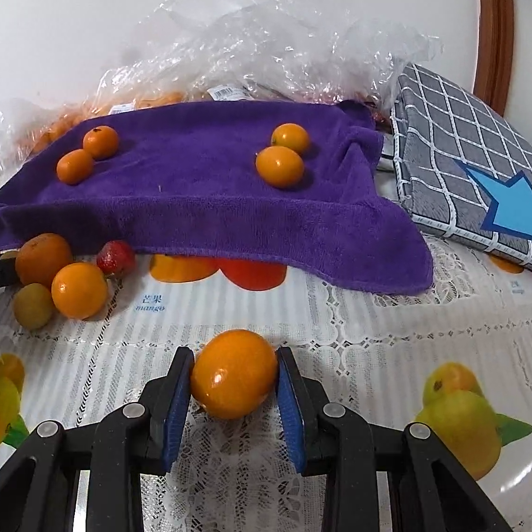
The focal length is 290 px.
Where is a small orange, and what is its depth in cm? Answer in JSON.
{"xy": [234, 374], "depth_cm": 9.7}
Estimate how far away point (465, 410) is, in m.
0.095
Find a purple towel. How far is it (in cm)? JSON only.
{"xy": [181, 187], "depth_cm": 22.1}
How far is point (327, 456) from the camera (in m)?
0.061
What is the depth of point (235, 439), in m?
0.105
